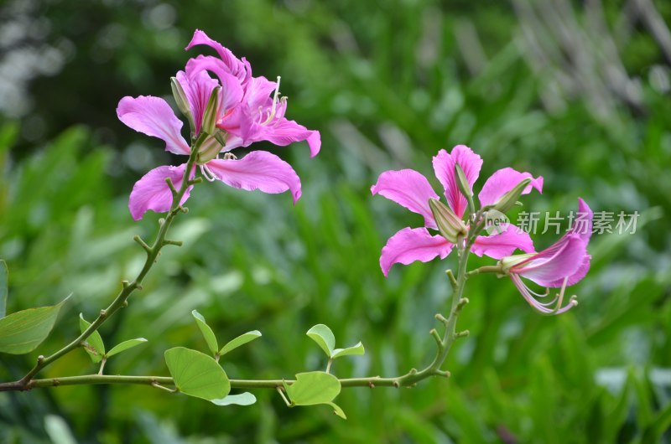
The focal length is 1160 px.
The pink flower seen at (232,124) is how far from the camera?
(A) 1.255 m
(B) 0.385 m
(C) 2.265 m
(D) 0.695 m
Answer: (D) 0.695 m
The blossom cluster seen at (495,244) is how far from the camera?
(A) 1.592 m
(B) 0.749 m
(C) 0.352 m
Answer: (B) 0.749 m
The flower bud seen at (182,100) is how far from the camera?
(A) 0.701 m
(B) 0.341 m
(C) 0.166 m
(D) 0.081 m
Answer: (A) 0.701 m
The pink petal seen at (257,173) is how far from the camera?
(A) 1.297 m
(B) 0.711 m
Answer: (B) 0.711 m
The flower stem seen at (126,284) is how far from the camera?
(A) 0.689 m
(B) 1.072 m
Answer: (A) 0.689 m
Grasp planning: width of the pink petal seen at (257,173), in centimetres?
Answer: 2.3 cm
